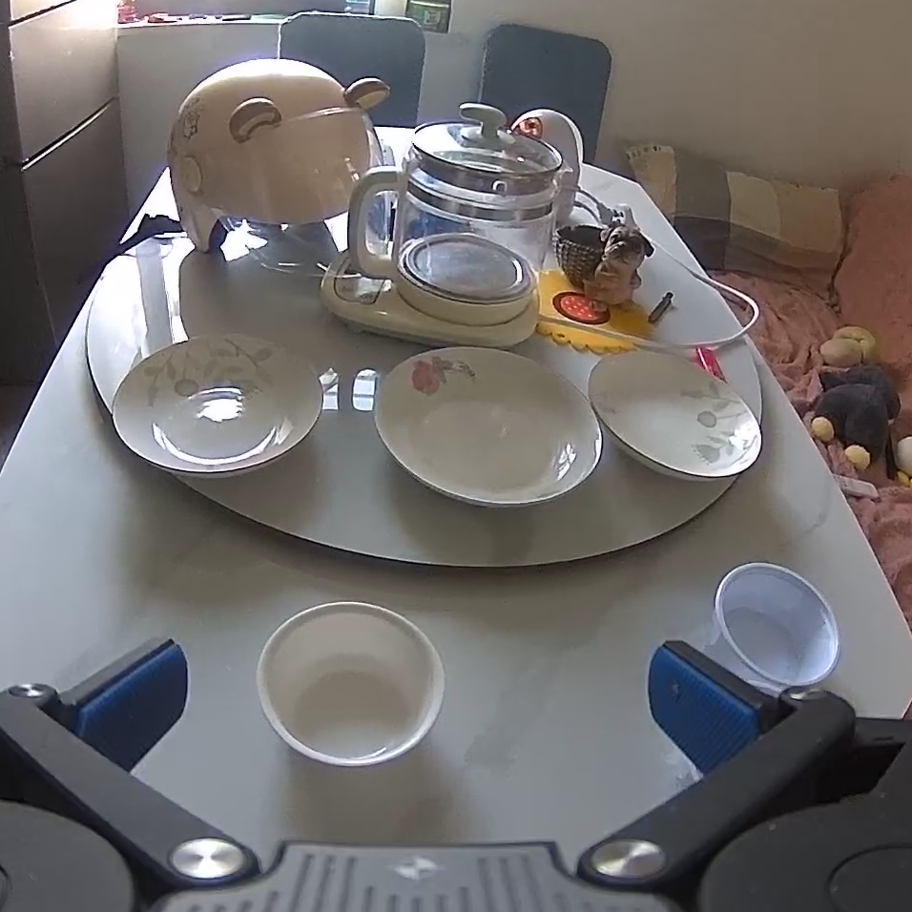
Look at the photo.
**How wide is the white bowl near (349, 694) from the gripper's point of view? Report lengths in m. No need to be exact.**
The breadth of the white bowl near (349, 694) is about 0.12 m.

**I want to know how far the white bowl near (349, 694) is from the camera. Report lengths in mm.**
The distance from the camera to the white bowl near (349, 694) is 487 mm.

